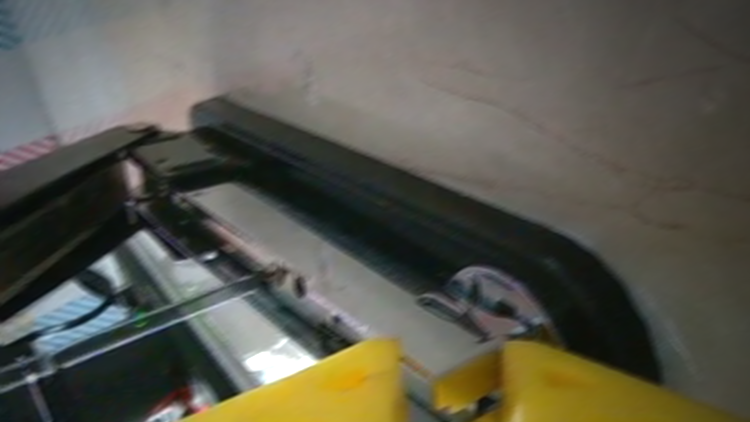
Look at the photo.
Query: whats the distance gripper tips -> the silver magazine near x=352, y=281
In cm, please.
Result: around 3.1 centimetres
